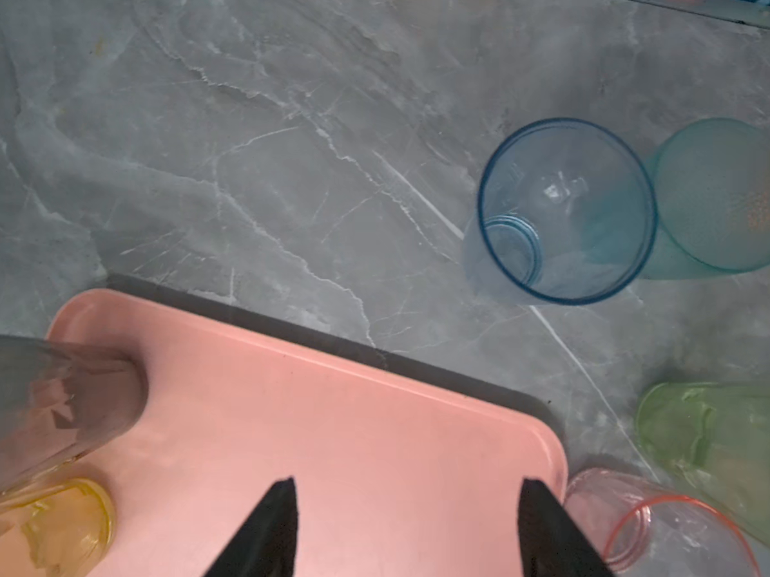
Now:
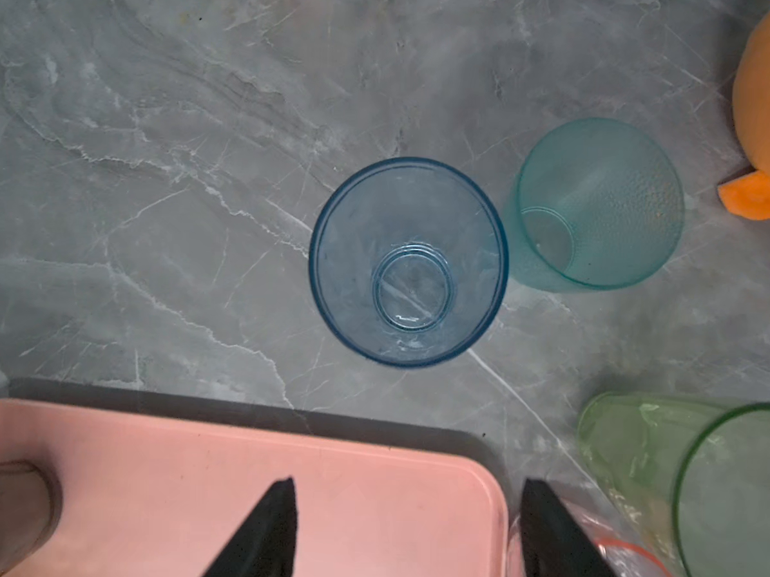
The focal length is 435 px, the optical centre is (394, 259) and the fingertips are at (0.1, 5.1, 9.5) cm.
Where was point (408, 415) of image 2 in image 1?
[481, 371]
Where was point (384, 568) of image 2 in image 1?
[442, 507]
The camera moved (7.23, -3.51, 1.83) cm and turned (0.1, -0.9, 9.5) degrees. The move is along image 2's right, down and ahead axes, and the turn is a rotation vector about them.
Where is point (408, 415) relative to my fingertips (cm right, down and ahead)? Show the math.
In image 1: (481, 371)
Lens distortion: small
Corrected for the turn = (481, 371) rotated by (-0.1, 0.9, -9.5) degrees = (506, 356)
Parallax in x = 506 − 408 = 98 px
Pixels from centre = 506 − 394 = 112 px
Depth = (focal length × move right − pixels from centre × move ahead) / parallax = (435 × 7.23 − 112 × 1.83) / 98 = (3145.05 − 204.96) / 98 = 2940.09 / 98 = 30.0 cm
Right of the camera ≈ 1.0 cm
Down from the camera ≈ 10.1 cm
Offset = (right, down, depth) − fingertips = (1.0, 10.1, 30.0) − (0.1, 5.1, 9.5) = (0.9, 5.0, 20.5) cm
Would closing now pinch that exact spot? no
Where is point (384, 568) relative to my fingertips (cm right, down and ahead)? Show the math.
In image 1: (442, 507)
Lens distortion: small
Corrected for the turn = (442, 507) rotated by (-0.1, 0.9, -9.5) degrees = (489, 497)
Parallax in x = 489 − 384 = 105 px
Pixels from centre = 489 − 394 = 95 px
Depth = (focal length × move right − pixels from centre × move ahead) / parallax = (435 × 7.23 − 95 × 1.83) / 105 = (3145.05 − 173.85) / 105 = 2971.2 / 105 = 28.3 cm
Right of the camera ≈ -0.7 cm
Down from the camera ≈ 18.9 cm
Offset = (right, down, depth) − fingertips = (-0.7, 18.9, 28.3) − (0.1, 5.1, 9.5) = (-0.8, 13.8, 18.8) cm
Would closing now pinch that exact spot? no
